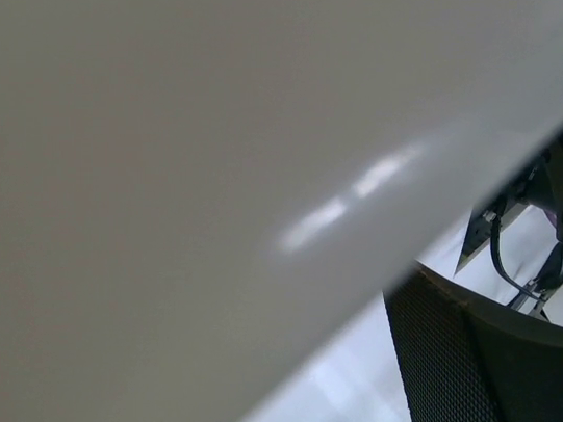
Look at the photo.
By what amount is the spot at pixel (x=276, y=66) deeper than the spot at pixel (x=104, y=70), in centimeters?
Relative to the spot at pixel (x=104, y=70), the spot at pixel (x=276, y=66) is further back by 3.6 cm.
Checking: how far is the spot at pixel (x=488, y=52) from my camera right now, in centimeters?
Seen from the camera, the spot at pixel (x=488, y=52) lies at a depth of 22.6 cm.
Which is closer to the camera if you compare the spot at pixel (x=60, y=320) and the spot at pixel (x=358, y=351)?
From the camera's viewpoint, the closer of the spot at pixel (x=60, y=320) and the spot at pixel (x=358, y=351) is the spot at pixel (x=60, y=320).
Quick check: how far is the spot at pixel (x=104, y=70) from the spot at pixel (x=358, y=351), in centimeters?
The spot at pixel (x=104, y=70) and the spot at pixel (x=358, y=351) are 31.2 cm apart.
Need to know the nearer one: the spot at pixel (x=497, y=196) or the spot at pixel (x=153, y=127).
Between the spot at pixel (x=497, y=196) and the spot at pixel (x=153, y=127), the one that comes first in depth is the spot at pixel (x=153, y=127).
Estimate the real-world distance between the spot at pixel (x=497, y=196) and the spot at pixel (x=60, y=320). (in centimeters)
Straight-line distance, the spot at pixel (x=497, y=196) to the spot at pixel (x=60, y=320): 37.7 cm.
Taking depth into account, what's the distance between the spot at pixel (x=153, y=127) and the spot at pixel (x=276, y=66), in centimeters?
The distance of the spot at pixel (x=153, y=127) from the spot at pixel (x=276, y=66) is about 5.3 cm.
